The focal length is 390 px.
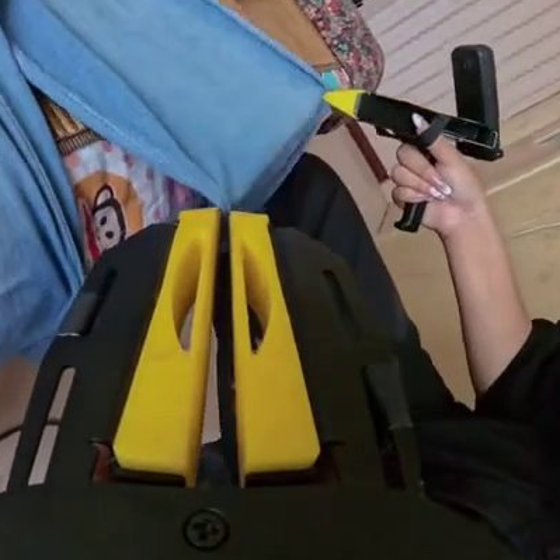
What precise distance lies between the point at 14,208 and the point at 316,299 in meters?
0.167

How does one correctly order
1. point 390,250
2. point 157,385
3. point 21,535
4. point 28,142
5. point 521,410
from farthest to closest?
point 390,250 → point 521,410 → point 28,142 → point 157,385 → point 21,535

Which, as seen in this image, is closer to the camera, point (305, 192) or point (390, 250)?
point (305, 192)

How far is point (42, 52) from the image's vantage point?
0.197 m

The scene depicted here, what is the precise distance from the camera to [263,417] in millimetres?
72

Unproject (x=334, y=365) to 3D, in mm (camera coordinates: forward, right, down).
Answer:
(82, 12, 18)

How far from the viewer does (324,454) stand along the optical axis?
0.070 metres

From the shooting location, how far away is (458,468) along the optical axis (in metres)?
0.293

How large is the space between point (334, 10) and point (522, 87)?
1.971m

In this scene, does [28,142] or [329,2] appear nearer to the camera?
[28,142]

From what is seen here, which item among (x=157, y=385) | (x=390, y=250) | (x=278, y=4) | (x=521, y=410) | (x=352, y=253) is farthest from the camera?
(x=390, y=250)

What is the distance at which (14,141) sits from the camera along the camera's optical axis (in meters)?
0.171

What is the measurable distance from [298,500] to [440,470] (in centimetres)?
30.5

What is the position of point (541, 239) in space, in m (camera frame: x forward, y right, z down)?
(1.101, 0.823, -0.100)

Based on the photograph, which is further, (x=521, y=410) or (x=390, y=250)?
(x=390, y=250)

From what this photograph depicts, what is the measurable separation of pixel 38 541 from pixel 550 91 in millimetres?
2846

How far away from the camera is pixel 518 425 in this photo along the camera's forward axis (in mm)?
318

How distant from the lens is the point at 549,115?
1988 millimetres

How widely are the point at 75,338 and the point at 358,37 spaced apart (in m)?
0.998

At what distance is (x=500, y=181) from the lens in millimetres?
1635

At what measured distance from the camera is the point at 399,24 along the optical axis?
6.616 ft

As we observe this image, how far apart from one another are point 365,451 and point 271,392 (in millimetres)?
21

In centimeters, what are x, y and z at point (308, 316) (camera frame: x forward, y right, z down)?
(9.1, 0.7, 0.8)
